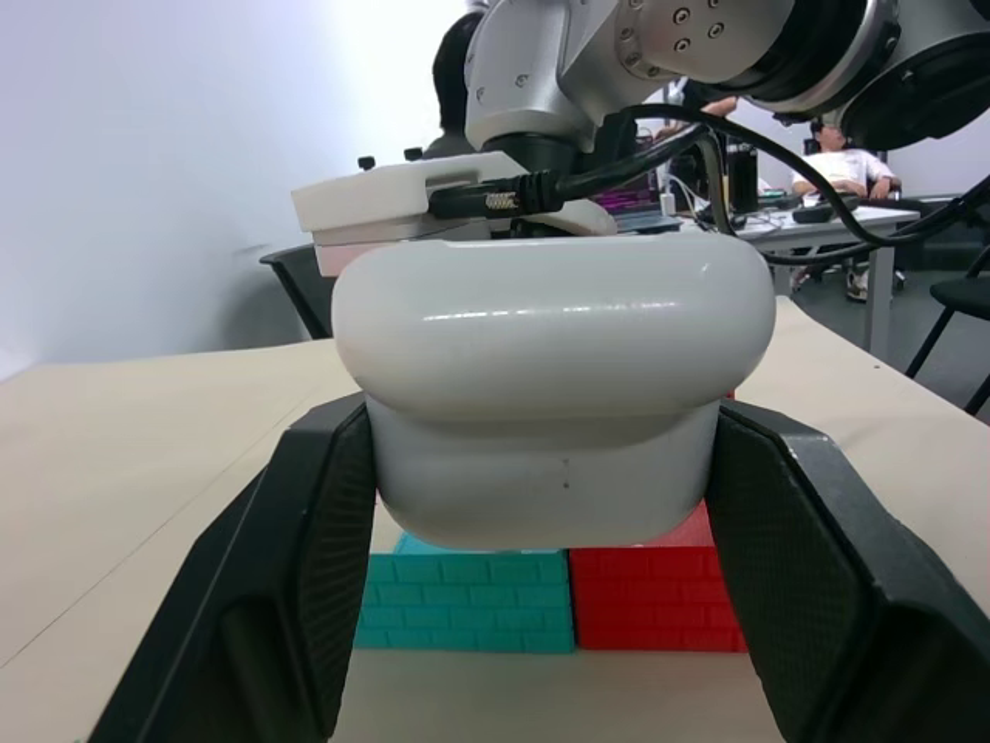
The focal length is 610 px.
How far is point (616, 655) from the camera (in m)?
0.194
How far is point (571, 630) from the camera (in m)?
0.193
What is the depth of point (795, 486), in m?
0.068
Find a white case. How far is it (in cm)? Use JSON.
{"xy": [556, 395], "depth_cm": 7.4}
